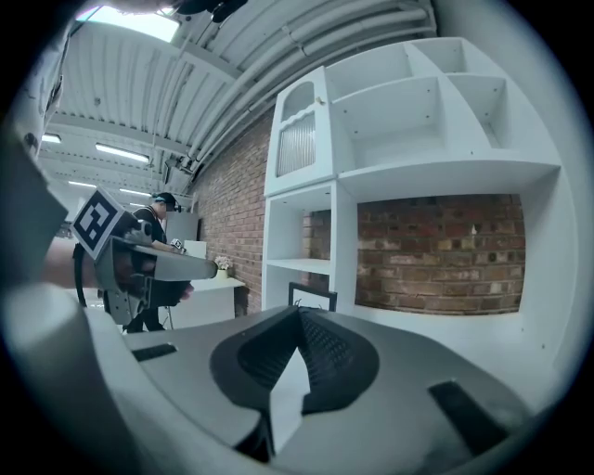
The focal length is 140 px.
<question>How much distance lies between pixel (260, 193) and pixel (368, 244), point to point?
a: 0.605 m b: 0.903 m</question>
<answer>b</answer>
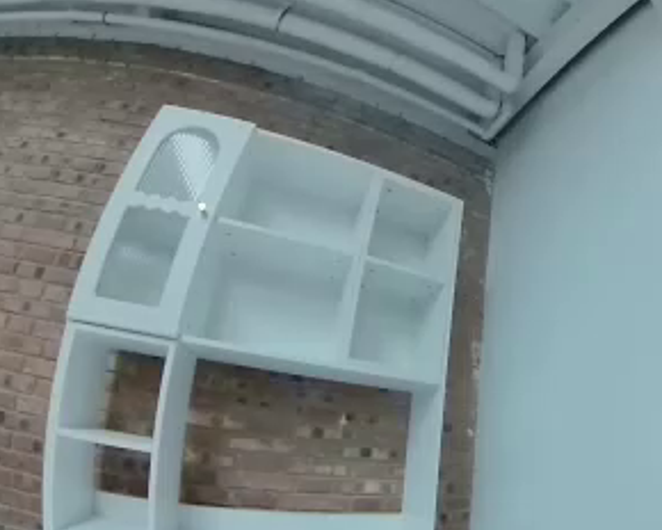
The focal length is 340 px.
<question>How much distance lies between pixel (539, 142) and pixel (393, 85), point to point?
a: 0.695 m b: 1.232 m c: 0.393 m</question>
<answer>a</answer>
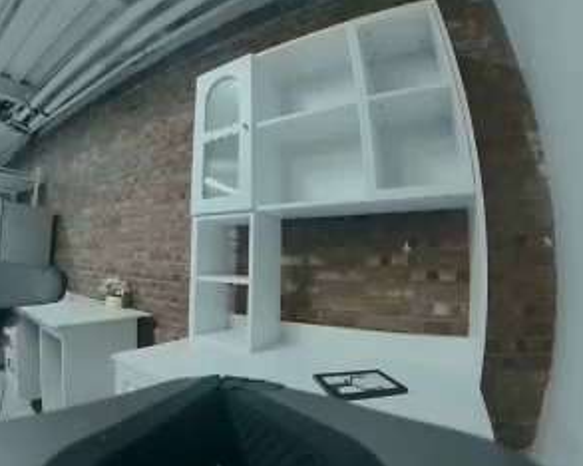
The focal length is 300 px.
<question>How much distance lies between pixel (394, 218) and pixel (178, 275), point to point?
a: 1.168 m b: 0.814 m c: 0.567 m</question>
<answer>a</answer>
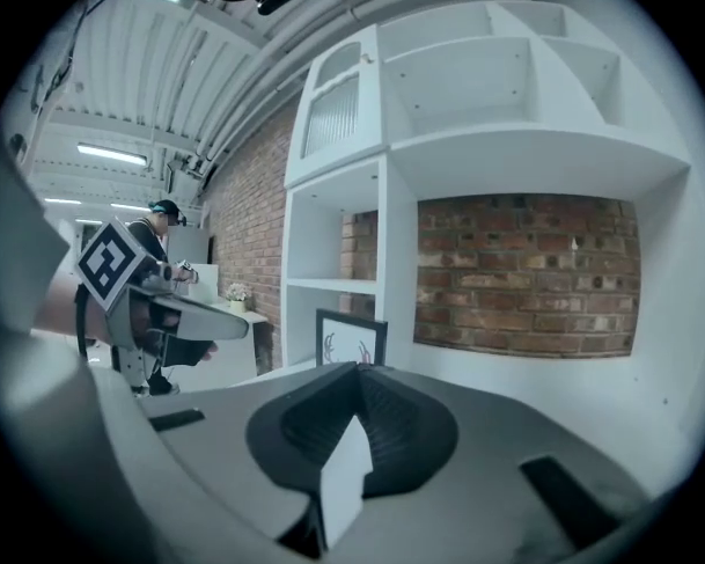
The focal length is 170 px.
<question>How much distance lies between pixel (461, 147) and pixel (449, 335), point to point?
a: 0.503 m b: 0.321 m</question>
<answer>a</answer>
